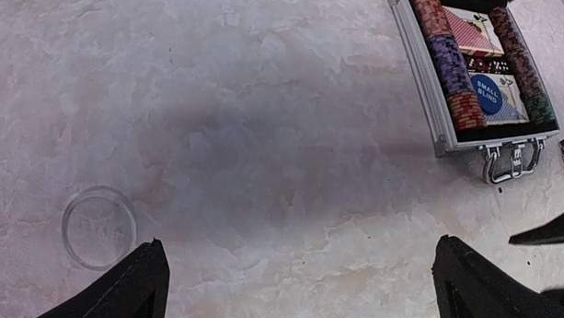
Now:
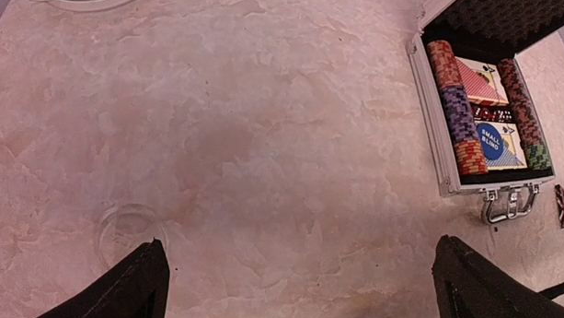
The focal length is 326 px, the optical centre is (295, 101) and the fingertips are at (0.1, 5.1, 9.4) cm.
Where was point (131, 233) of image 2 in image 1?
[97, 218]
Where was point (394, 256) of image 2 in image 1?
[388, 226]
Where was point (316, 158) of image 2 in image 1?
[293, 121]
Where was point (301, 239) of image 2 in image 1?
[281, 212]
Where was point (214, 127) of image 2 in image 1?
[179, 96]
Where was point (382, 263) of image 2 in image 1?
[375, 234]
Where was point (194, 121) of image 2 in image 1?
[157, 91]
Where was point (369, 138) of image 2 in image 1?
[352, 96]
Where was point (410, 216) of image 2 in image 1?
[404, 180]
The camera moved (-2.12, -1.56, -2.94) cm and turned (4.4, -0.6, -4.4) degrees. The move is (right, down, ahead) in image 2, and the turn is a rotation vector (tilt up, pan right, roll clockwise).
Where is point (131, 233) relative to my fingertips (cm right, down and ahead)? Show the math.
Match in image 1: (97, 218)
Lens distortion: too large to triangulate
Depth by eye ≈ 23.1 cm
Right of the camera ≈ -13.6 cm
Down from the camera ≈ 10.9 cm
From the fingertips = (right, down, depth) − fingertips = (-13.6, 10.9, 23.1) − (0.1, 5.1, 9.4) = (-13.7, 5.8, 13.7) cm
Would closing now pinch that exact spot? no
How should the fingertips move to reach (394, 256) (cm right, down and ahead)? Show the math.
Match in image 1: (388, 226)
Lens distortion: too large to triangulate
Depth by eye ≈ 27.7 cm
Right of the camera ≈ 9.4 cm
Down from the camera ≈ 14.8 cm
From the fingertips = (right, down, depth) − fingertips = (9.4, 14.8, 27.7) − (0.1, 5.1, 9.4) = (9.3, 9.7, 18.3) cm
Would closing now pinch that exact spot? no
